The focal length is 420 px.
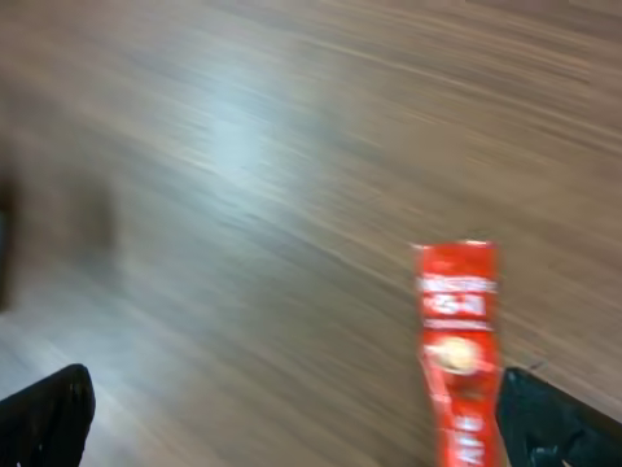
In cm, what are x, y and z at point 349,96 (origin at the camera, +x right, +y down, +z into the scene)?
(2.1, -7.5, 23.2)

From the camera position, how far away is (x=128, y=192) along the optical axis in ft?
0.839

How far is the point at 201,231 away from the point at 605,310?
0.203 meters

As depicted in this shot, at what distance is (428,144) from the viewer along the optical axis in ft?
0.714

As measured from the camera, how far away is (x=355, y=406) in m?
0.206

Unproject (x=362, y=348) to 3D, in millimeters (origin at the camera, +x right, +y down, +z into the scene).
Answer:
(25, 57, 210)

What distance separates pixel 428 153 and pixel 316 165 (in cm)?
5.8

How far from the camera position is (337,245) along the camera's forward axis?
0.724ft

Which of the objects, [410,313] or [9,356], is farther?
[9,356]

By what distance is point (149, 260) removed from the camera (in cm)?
24.5

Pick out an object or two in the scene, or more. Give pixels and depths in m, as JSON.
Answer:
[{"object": "thin red foil sachet", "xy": [456, 349], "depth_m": 0.198}]

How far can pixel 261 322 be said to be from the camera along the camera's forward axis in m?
0.224

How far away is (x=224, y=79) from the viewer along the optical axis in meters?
0.252

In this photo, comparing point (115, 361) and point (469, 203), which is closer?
point (469, 203)

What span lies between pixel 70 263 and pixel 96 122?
94mm

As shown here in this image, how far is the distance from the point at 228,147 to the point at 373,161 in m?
0.085

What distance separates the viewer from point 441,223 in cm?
21.0

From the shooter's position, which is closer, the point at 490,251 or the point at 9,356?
the point at 490,251
